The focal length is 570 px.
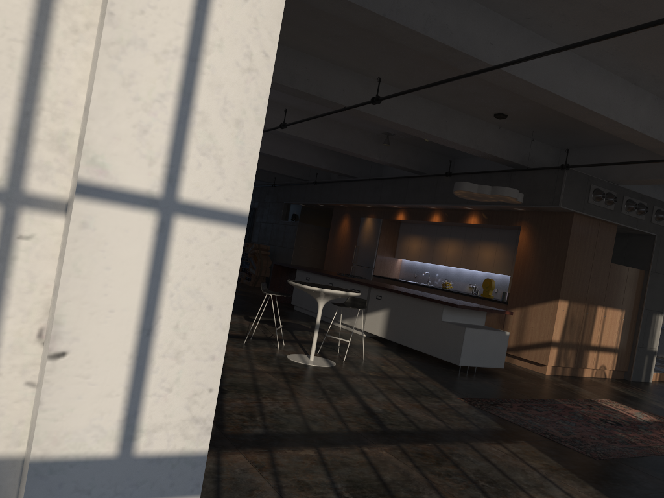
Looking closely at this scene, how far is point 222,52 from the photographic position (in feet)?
4.60

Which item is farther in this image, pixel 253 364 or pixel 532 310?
pixel 532 310

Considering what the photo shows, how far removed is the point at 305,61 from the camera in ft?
25.4

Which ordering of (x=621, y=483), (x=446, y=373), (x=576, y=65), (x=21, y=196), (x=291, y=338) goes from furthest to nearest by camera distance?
(x=291, y=338) → (x=446, y=373) → (x=576, y=65) → (x=621, y=483) → (x=21, y=196)

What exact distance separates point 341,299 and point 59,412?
9862mm

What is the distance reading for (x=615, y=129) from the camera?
7067 millimetres

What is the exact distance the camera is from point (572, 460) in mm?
4796

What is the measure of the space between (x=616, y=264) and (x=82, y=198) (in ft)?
33.6

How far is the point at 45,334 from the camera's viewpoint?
1380 mm

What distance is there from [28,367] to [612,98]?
6838 millimetres

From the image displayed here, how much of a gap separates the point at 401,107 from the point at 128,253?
304 inches

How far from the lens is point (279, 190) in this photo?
18.5 m

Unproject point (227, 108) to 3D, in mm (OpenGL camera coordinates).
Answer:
(-320, 379, -1422)

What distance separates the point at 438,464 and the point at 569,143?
24.7 ft

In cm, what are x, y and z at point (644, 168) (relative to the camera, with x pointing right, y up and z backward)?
(456, 148, -908)

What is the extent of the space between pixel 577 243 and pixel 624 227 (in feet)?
4.33

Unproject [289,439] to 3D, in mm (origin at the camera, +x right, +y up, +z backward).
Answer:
(-479, -1276, -4121)

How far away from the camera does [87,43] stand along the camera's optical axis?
1.37 m

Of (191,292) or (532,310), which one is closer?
(191,292)

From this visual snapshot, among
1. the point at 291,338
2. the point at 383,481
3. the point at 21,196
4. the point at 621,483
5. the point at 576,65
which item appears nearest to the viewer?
the point at 21,196

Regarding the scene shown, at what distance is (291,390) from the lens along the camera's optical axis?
18.2 feet

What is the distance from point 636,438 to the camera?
5990 mm
